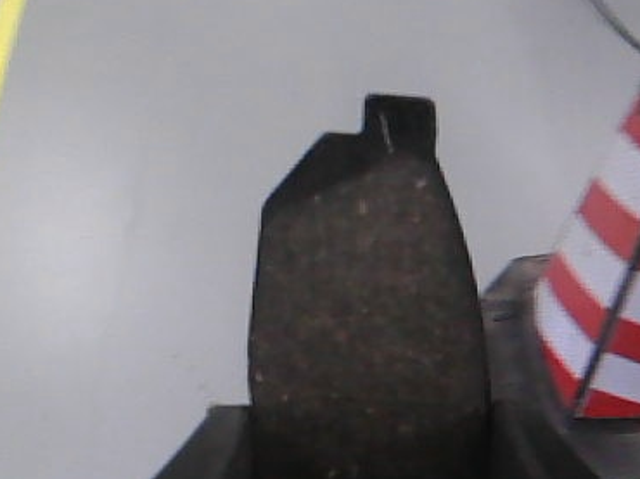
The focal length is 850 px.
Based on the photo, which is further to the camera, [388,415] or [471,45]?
[471,45]

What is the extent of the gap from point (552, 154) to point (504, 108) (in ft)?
0.44

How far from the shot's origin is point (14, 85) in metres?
1.63

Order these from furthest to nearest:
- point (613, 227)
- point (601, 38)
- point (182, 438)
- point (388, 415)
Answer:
point (601, 38), point (182, 438), point (613, 227), point (388, 415)

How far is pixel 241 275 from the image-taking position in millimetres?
1323

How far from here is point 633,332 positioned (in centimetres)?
89.5

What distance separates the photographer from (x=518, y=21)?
160.7 cm

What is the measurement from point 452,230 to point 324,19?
1.59 m

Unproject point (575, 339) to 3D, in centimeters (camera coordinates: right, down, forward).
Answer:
(29.8, 11.7, 97.9)

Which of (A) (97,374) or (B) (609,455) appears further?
(A) (97,374)

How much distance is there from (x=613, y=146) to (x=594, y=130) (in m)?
0.60

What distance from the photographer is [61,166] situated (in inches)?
58.72

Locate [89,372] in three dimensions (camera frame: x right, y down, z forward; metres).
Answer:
(-0.329, 0.191, 1.242)

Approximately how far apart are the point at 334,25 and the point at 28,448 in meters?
0.94

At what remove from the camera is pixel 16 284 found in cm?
135.1

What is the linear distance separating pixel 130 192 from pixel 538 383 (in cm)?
74.4

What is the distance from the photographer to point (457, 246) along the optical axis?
0.436 ft

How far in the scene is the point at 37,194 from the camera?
1459mm

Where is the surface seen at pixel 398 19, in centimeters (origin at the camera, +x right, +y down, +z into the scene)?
(15.2, -42.3, 164.1)

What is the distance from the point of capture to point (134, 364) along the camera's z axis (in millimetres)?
1242

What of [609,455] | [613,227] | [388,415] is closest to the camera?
[388,415]

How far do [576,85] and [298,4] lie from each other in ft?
1.87
